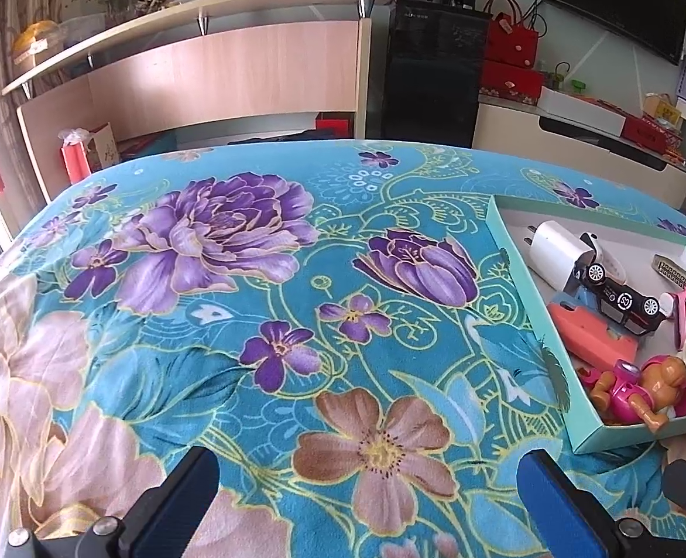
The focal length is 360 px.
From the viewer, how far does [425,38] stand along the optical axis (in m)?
1.008

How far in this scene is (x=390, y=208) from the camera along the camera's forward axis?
0.324 meters

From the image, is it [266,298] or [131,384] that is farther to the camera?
[266,298]

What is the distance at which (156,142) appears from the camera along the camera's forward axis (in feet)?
4.627

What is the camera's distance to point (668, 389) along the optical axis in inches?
5.05

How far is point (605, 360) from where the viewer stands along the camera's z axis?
17.3 centimetres

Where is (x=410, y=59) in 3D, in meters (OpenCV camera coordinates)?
(0.214, -0.776, 1.069)

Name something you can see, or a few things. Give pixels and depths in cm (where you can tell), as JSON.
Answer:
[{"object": "white plug", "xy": [558, 251], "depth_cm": 22.7}, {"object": "pink toy dog", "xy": [640, 392], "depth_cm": 13.7}, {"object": "overturned black toy car", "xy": [623, 298], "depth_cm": 17.6}, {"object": "black water dispenser", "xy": [429, 67]}, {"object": "wooden counter", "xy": [219, 67], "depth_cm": 122.0}, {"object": "blue floral cloth", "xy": [254, 295], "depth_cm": 23.6}]

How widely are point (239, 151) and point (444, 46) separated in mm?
980

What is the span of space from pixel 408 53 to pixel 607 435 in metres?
1.265

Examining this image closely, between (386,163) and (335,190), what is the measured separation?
0.085 metres

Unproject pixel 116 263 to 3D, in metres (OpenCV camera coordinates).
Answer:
(-0.195, -0.022, 0.268)

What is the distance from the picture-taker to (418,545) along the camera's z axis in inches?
4.59

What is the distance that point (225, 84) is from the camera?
4.176 ft

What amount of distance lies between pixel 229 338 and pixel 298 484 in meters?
0.099

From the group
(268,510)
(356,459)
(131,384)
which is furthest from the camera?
(131,384)

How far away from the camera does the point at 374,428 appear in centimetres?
16.3

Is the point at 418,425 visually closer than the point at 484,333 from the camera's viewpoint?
Yes
